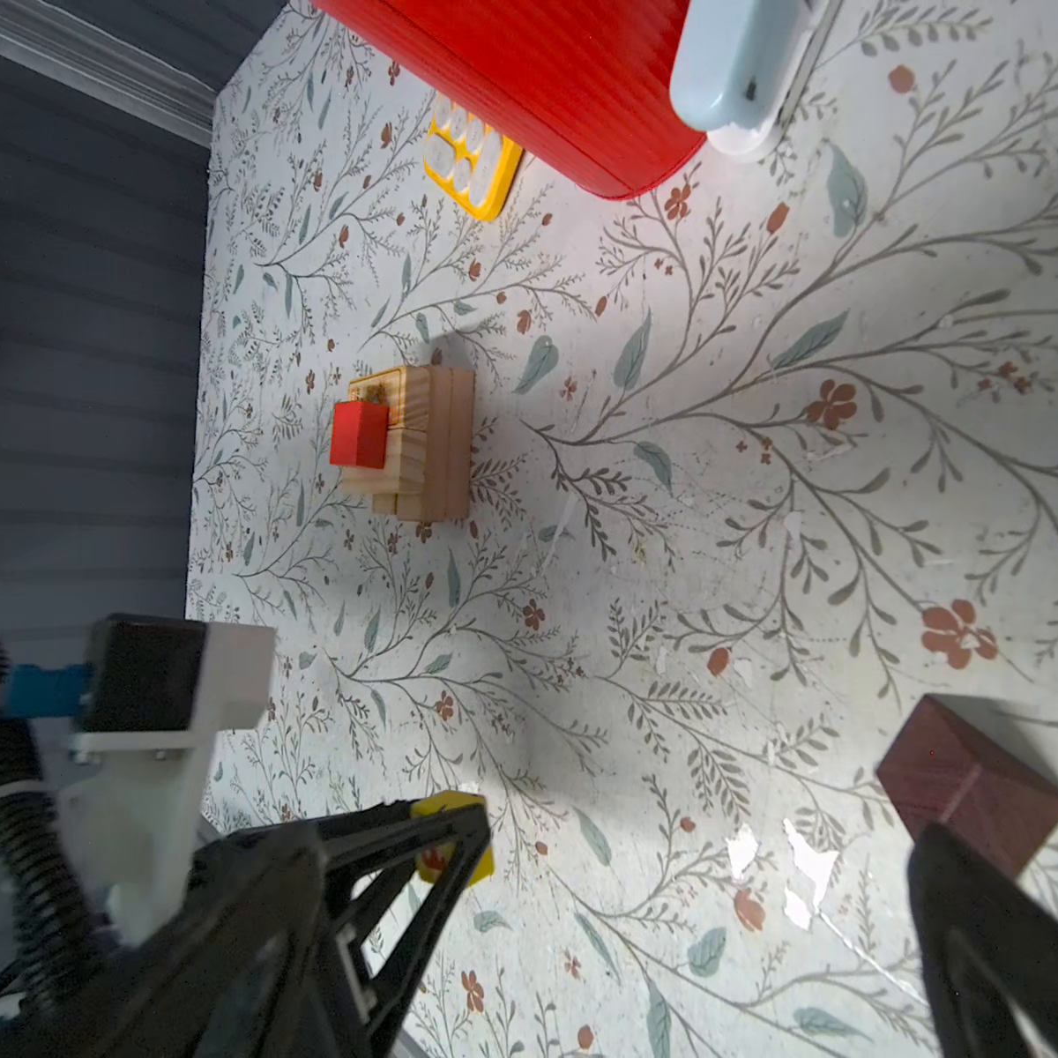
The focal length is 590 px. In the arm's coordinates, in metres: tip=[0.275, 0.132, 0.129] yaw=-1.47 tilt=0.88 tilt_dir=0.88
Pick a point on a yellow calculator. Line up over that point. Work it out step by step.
Yellow calculator: pixel (473, 160)
Where the gripper would land: (860, 720)
Gap right in the picture ≈ -0.182 m
Gap up in the picture ≈ 0.254 m
Picture right, in the arm's axes = (cos(yaw), sin(yaw)) = (cos(-1.47), sin(-1.47)) = (0.101, -0.995)
Picture up, in the arm's axes = (-sin(yaw), cos(yaw)) = (0.995, 0.101)
Move = gap right × picture right + gap up × picture up = -0.182 × (0.101, -0.995) + 0.254 × (0.995, 0.101) = (0.234, 0.207) m
Target = tip + move = (0.275, 0.132) + (0.234, 0.207) = (0.509, 0.339) m
Length of the move = √(0.234² + 0.207²) = 0.312 m
Already lined up (within 0.02 m)? 0.312 ≥ 0.02, so no
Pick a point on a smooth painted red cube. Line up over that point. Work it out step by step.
Smooth painted red cube: pixel (361, 420)
Where the gripper would land: (860, 720)
Gap right in the picture ≈ -0.210 m
Gap up in the picture ≈ 0.116 m
Picture right, in the arm's axes = (cos(yaw), sin(yaw)) = (cos(-1.47), sin(-1.47)) = (0.101, -0.995)
Picture up, in the arm's axes = (-sin(yaw), cos(yaw)) = (0.995, 0.101)
Move = gap right × picture right + gap up × picture up = -0.210 × (0.101, -0.995) + 0.116 × (0.995, 0.101) = (0.094, 0.221) m
Target = tip + move = (0.275, 0.132) + (0.094, 0.221) = (0.369, 0.353) m
Length of the move = √(0.094² + 0.221²) = 0.240 m
Already lined up (within 0.02 m)? 0.240 ≥ 0.02, so no
